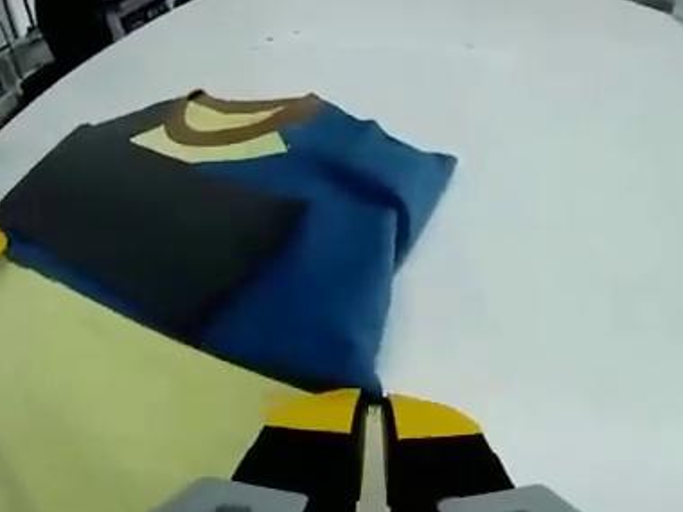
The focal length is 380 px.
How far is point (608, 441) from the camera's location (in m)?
0.10

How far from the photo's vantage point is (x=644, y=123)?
21.7 centimetres

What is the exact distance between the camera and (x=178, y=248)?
183 millimetres

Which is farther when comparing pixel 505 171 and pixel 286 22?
pixel 286 22

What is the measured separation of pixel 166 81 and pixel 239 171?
0.794ft

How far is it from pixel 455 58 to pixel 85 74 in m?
0.59

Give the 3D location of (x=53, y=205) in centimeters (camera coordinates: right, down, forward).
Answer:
(-22.4, -3.2, 22.9)

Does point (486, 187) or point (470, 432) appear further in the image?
point (486, 187)

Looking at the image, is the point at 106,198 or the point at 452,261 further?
the point at 106,198

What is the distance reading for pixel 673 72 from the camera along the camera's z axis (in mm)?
281

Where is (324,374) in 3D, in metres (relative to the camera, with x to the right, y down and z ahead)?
(-0.006, 0.042, 0.130)

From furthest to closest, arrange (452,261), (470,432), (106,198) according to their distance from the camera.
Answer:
(106,198), (452,261), (470,432)

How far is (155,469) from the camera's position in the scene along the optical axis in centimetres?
11.5

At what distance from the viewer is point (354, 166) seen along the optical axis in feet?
0.65

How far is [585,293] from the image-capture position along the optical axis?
0.462 feet

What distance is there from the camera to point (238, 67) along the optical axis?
349mm

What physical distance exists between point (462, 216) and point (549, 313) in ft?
0.21

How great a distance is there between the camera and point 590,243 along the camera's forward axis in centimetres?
15.7

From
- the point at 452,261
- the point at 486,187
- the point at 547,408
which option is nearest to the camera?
the point at 547,408

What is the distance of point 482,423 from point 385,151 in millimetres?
152

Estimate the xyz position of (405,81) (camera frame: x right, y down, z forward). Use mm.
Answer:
(51, -140, 280)

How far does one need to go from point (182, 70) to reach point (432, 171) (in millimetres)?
340

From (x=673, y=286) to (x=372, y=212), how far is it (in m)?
0.16
